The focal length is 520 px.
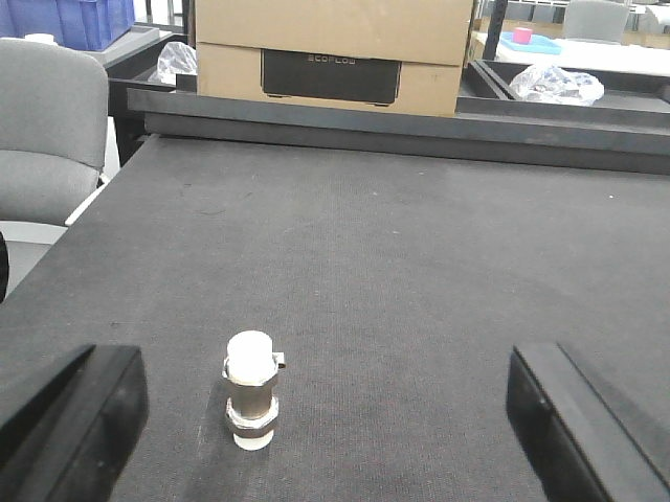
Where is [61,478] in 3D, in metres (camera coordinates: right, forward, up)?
(-0.036, 0.072, -0.035)

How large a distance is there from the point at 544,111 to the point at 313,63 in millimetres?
565

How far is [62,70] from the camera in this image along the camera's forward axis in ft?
3.53

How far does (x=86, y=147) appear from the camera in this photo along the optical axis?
1.12 metres

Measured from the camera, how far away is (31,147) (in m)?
1.15

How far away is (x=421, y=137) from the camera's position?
3.052 feet

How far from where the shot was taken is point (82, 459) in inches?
3.04

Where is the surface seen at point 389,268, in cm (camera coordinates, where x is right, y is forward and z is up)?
(8.1, 63.2, -5.0)

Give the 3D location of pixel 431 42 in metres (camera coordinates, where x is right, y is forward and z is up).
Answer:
(0.181, 0.870, 0.312)

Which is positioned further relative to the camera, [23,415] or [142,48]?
[142,48]

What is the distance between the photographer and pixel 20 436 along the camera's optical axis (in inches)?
3.11

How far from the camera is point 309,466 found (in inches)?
15.50

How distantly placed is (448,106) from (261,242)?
463 mm

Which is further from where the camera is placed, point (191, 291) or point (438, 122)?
point (438, 122)

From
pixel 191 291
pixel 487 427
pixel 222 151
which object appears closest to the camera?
pixel 487 427

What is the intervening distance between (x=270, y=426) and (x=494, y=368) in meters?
0.23

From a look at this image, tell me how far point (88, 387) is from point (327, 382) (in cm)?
39.5

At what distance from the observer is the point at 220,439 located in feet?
1.33

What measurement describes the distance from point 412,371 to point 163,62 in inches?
46.27

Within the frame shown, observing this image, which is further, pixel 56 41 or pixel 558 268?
pixel 56 41

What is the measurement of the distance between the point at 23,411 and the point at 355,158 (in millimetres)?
852

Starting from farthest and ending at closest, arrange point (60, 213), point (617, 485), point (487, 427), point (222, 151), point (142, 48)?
point (142, 48) → point (60, 213) → point (222, 151) → point (487, 427) → point (617, 485)

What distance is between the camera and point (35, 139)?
1.14 m
